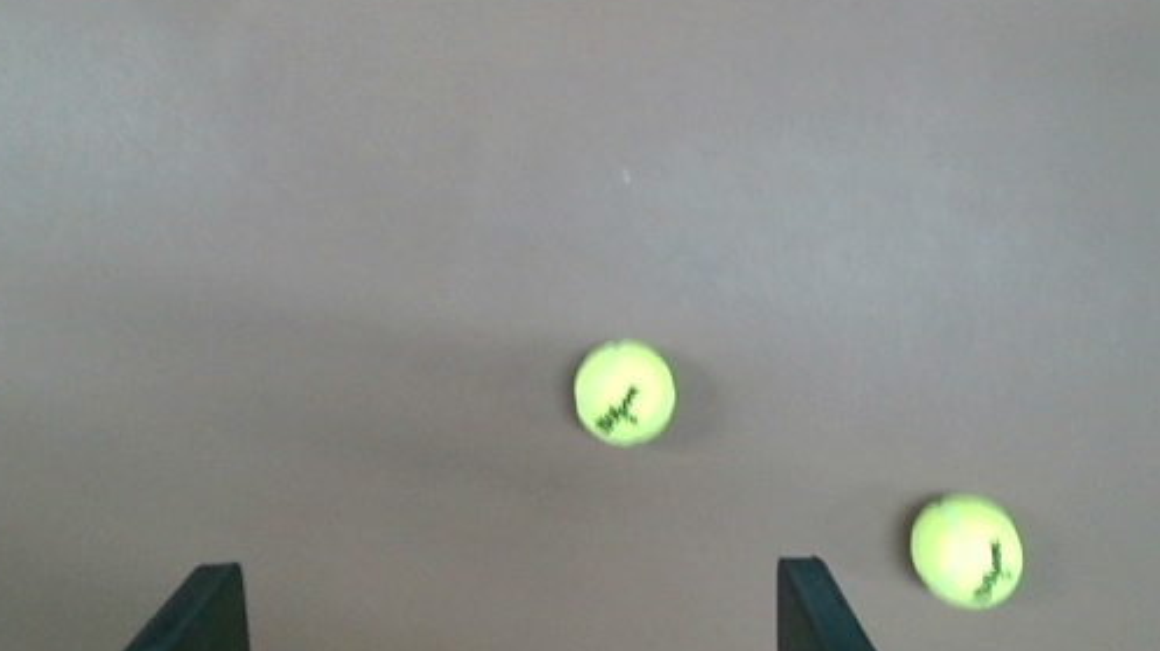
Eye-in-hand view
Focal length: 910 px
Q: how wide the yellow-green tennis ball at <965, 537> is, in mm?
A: Best guess: 67 millimeters.
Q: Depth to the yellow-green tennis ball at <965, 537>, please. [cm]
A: 57.8 centimeters from the camera.
